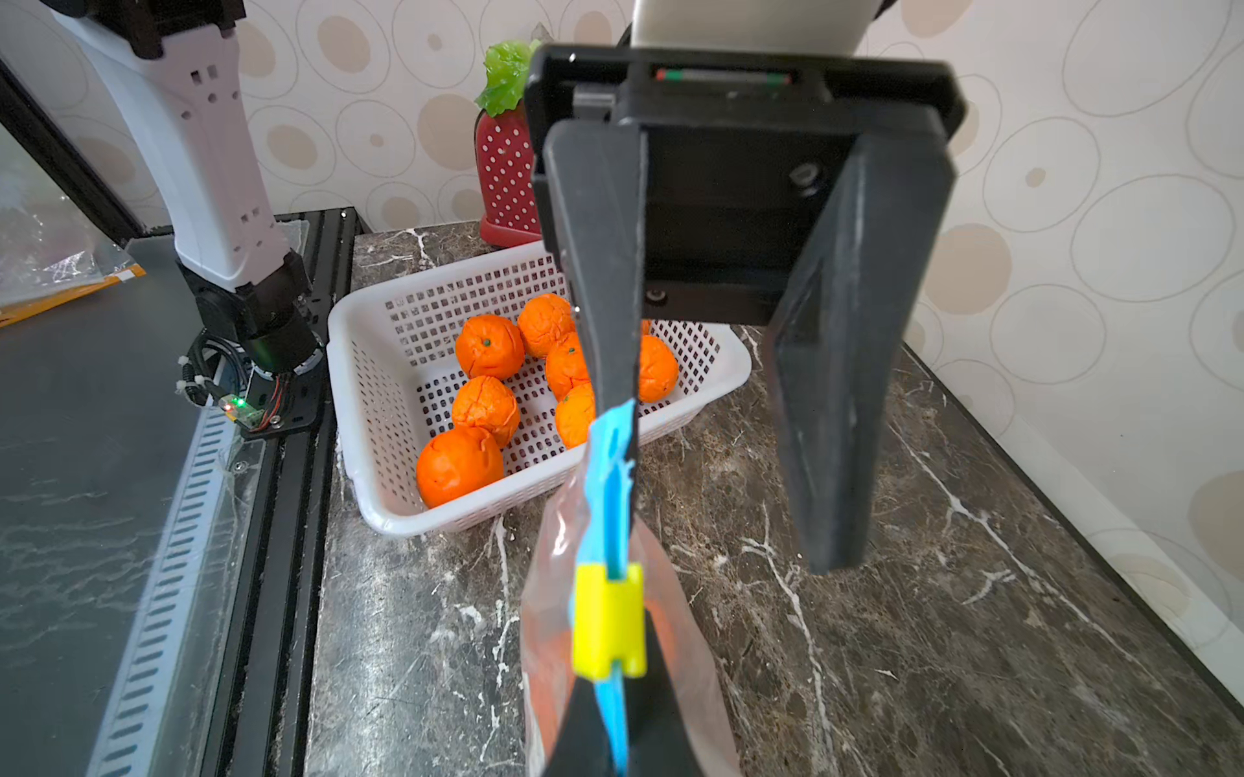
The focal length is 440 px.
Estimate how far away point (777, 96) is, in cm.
9.6
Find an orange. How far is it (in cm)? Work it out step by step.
Pixel: (486, 406)
Opposite edges: (458, 393), (519, 422)
Apparent span = √((519 - 458)² + (422 - 393)²) = 68 px
Actual span ≈ 6.2 cm
Distance = focal length · actual span / apparent span = 440 · 6.2 / 68 = 40.1 cm
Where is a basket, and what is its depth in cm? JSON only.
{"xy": [395, 325], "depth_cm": 46.2}
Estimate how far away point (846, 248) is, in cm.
8.7
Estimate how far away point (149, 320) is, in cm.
53.2
